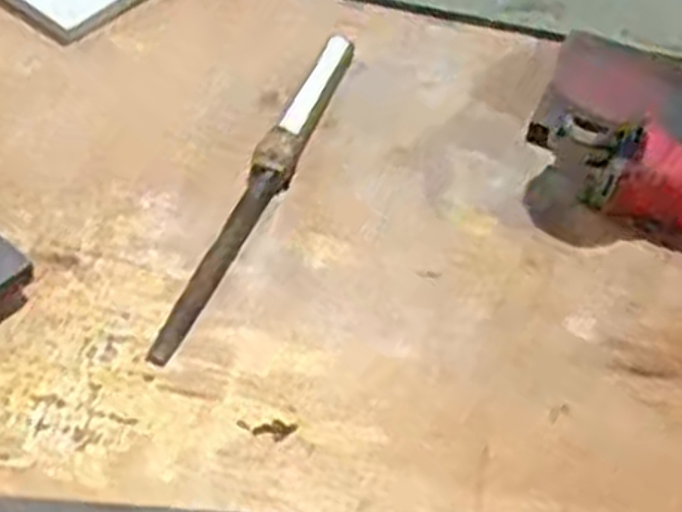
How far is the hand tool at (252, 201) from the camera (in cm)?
89.6
